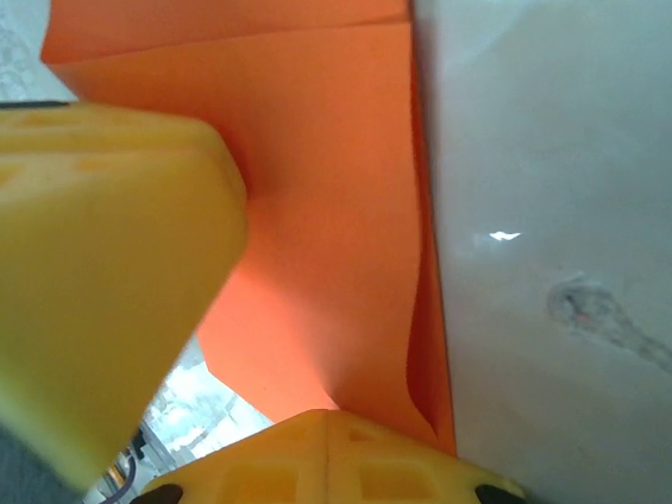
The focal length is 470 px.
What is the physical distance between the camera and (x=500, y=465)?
63 mm

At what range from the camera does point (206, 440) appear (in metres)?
0.19

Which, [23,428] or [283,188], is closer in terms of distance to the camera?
[23,428]

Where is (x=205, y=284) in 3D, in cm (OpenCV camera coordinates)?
(-1.8, 0.4, 6.3)

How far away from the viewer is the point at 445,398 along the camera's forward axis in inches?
2.60

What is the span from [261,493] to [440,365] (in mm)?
34

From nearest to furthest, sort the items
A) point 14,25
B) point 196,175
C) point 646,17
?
1. point 646,17
2. point 196,175
3. point 14,25

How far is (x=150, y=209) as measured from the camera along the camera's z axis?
0.182 feet

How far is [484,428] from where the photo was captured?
62mm

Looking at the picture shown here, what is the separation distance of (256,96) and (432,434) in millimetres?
57

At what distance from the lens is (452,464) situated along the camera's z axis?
2.68 inches

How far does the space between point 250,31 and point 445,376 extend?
0.05m

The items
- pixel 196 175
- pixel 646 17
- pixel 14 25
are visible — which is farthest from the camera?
pixel 14 25

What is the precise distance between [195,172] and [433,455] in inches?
2.12

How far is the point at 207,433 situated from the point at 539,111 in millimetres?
181

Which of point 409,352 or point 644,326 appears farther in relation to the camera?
point 409,352

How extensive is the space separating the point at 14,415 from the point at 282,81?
48 millimetres

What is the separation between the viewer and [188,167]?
5.9 cm

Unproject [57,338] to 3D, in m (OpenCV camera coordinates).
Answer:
(-0.029, 0.009, 0.047)

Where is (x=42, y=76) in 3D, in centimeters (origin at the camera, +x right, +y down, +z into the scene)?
(-10.0, -6.0, 15.7)

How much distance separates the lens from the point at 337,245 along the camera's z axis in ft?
0.22

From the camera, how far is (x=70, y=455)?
0.05m

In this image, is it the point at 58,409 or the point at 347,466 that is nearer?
the point at 58,409
